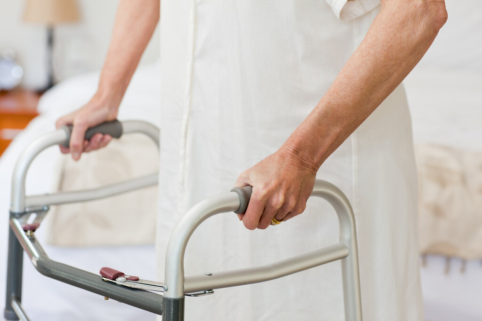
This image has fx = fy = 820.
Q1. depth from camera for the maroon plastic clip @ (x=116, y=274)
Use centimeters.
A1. 143.7 centimeters

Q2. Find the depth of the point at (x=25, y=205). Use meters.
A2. 1.806 meters

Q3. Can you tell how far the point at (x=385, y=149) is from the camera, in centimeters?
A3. 172.6 centimeters

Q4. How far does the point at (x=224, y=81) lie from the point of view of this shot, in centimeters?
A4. 170.3 centimeters

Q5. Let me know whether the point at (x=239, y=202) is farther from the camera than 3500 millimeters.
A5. no

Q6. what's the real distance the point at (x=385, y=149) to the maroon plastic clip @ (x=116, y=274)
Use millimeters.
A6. 638 millimeters

